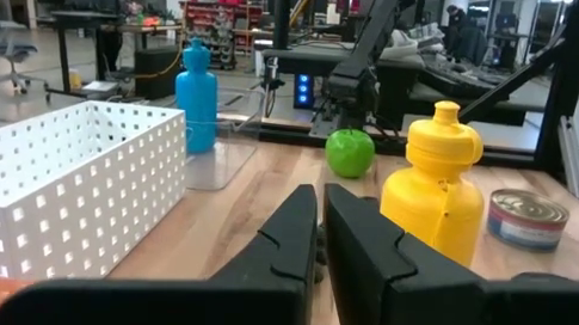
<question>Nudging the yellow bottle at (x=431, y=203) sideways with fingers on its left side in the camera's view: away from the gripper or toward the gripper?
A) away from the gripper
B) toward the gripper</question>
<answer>A)</answer>
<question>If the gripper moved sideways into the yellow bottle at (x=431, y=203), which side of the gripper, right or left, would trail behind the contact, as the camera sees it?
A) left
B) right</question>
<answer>A)</answer>
